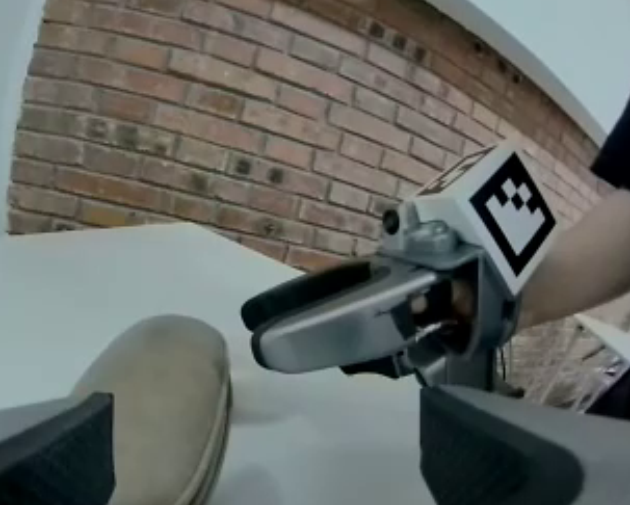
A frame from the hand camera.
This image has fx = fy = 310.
Relative to the camera, is the surface at (404, 462) nearer than the surface at (394, 123)? (yes/no)
Yes
Let me know the depth of the surface at (107, 19). Use millimetres. Leave out the unit.
454
Is it the surface at (371, 109) or the surface at (198, 129) that's closer to the camera?
surface at (198, 129)
Does the surface at (229, 285) lie beyond 250 millimeters of the camera? (yes/no)
Yes
Estimate the distance from the camera to the surface at (200, 98). Use millimetres. Leave out the unit.
574
How far does the surface at (198, 129) sit from the surface at (394, 123) (millimetres)? Leave out the unit.
465
Distance of the surface at (200, 98) relative to the surface at (404, 462) (millimetres)? Leave out the unit.
669
